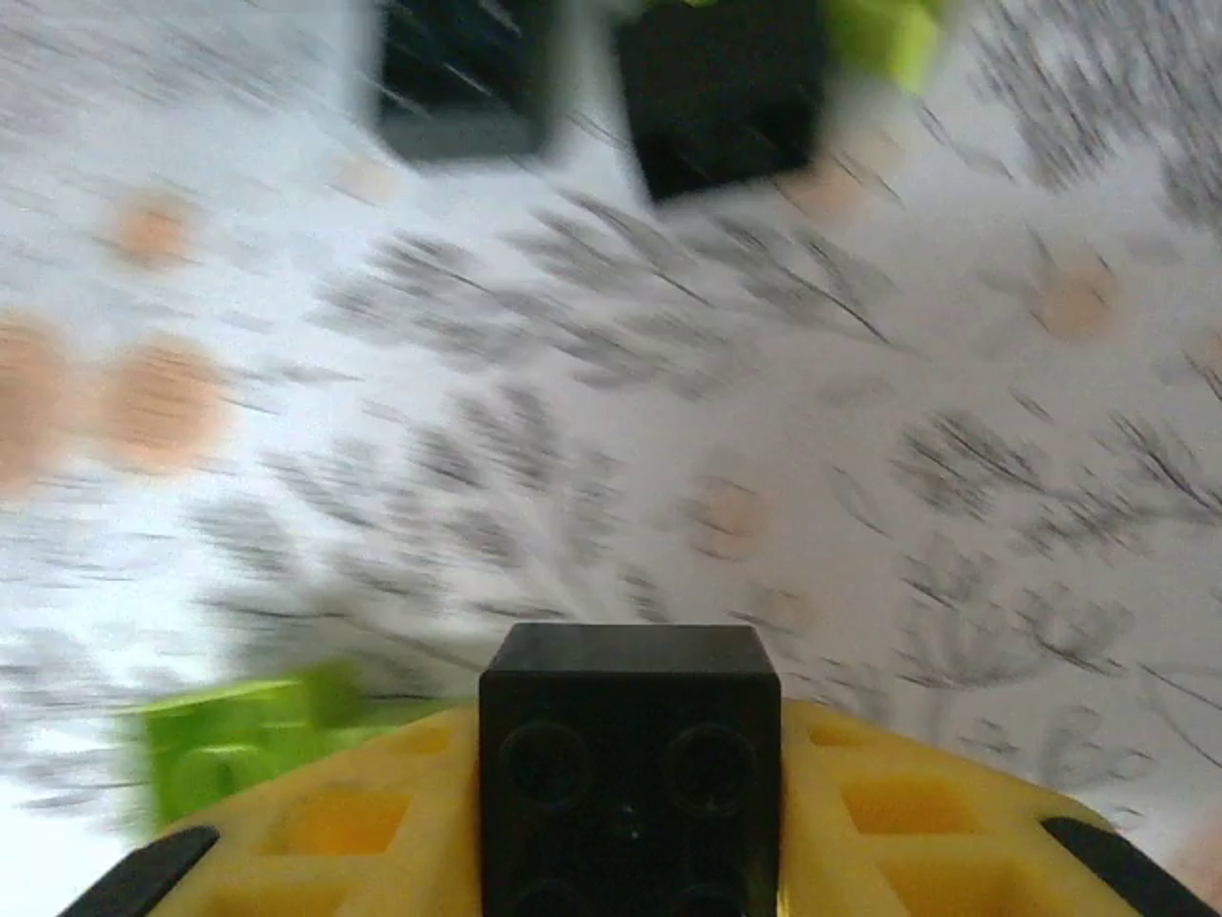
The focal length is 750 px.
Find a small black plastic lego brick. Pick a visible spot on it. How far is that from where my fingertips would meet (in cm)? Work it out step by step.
Where the fingertips would meet: at (626, 742), depth ≈ 9.3 cm
Small black plastic lego brick: at (631, 740), depth ≈ 7.2 cm
Forward = object depth - fingertip depth = 7.2 - 9.3 = -2.1 cm
Right of the fingertips ≈ 0.0 cm
Down from the fingertips ≈ -0.8 cm
Distance = √(forward² + right² + down²) = √((-2.1)² + 0.0² + (-0.8)²) = 2.2 cm
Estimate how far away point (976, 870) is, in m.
0.06
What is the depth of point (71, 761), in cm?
15.2
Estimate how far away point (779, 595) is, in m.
0.13
